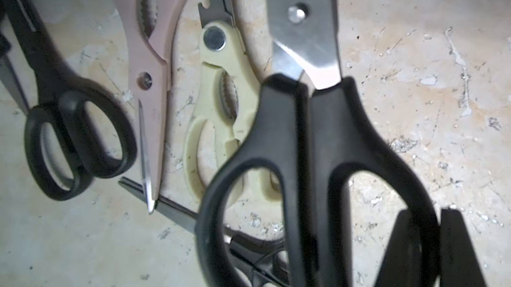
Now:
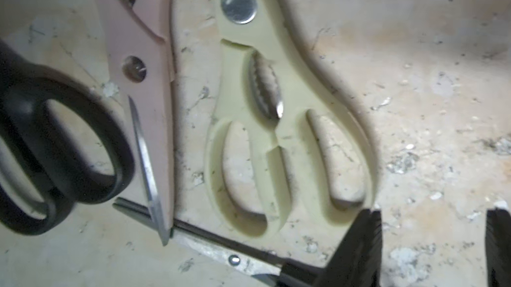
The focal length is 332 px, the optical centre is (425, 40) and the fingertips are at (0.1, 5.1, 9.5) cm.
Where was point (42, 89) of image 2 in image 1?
[84, 94]
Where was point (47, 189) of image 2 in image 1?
[76, 166]
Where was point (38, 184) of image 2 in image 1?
[70, 162]
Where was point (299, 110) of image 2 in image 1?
[249, 112]
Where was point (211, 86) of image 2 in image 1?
[194, 95]
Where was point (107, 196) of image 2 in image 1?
[114, 173]
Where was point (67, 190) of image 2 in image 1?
[89, 167]
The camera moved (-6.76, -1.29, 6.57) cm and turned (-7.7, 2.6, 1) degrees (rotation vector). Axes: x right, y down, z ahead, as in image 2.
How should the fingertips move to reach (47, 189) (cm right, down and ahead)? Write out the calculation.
In image 1: (76, 166)
Lens distortion: small
Corrected for the turn = (76, 166) rotated by (7.7, -2.6, -1) degrees = (61, 128)
Disparity in y = 128 - 189 = -61 px
Pixels from centre = 128 - 40 = 88 px
Depth = (focal length × move down - pixels from centre × move ahead) / disparity = (332 × (-1.29) - 88 × 6.57) / (-61) = (-428.28 - 578.16) / (-61) = -1006.44 / (-61) = 16.5 cm
Right of the camera ≈ -18.9 cm
Down from the camera ≈ 7.0 cm
Offset = (right, down, depth) - fingertips = (-18.9, 7.0, 16.5) - (0.1, 5.1, 9.5) = (-19.0, 1.9, 7.0) cm
Between the fingers? no
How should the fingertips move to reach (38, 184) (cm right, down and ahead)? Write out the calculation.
In image 1: (70, 162)
Lens distortion: small
Corrected for the turn = (70, 162) rotated by (7.7, -2.6, -1) degrees = (54, 124)
Disparity in y = 124 - 184 = -60 px
Pixels from centre = 124 - 40 = 84 px
Depth = (focal length × move down - pixels from centre × move ahead) / disparity = (332 × (-1.29) - 84 × 6.57) / (-60) = (-428.28 - 551.88) / (-60) = -980.16 / (-60) = 16.3 cm
Right of the camera ≈ -19.1 cm
Down from the camera ≈ 6.6 cm
Offset = (right, down, depth) - fingertips = (-19.1, 6.6, 16.3) - (0.1, 5.1, 9.5) = (-19.2, 1.5, 6.8) cm
Between the fingers? no
